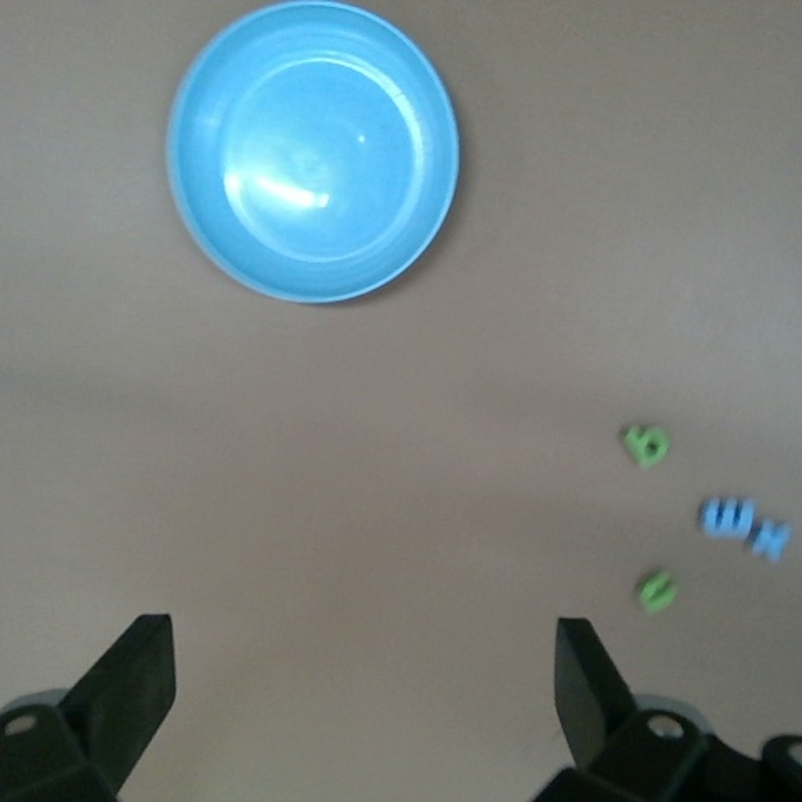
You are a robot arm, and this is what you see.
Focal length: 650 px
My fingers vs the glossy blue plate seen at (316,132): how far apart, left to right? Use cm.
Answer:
For the fingers to line up with the glossy blue plate seen at (316,132), the hand should shift 5.3 centimeters left.
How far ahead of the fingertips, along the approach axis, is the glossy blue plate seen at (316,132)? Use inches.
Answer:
Only counting the approach direction, the glossy blue plate seen at (316,132) is forward of the fingertip plane by 12.5 inches.
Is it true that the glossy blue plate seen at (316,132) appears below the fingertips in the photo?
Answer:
No.
